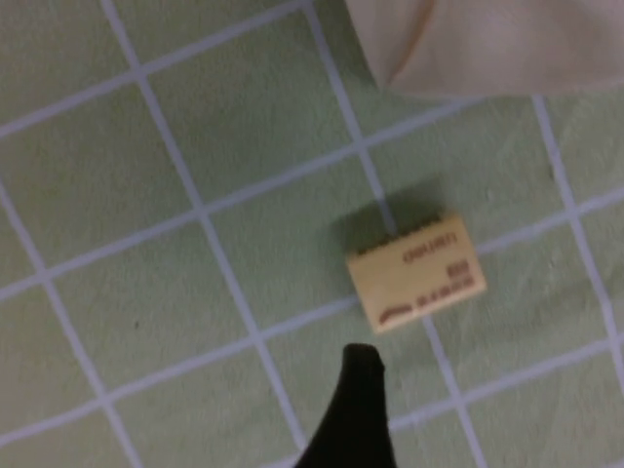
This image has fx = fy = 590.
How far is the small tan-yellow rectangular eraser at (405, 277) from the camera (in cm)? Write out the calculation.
True size ≈ 3.5 cm
Opposite edges: (359, 297), (474, 249)
Apparent size = sqrt((474 - 359)^2 + (297 - 249)^2) = 125 px
Distance from the camera = focal length * true size / apparent size = 590 * 3.5 / 125 = 16.5 cm
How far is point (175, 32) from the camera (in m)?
0.161
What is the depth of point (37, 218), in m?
0.168
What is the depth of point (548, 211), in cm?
17.6
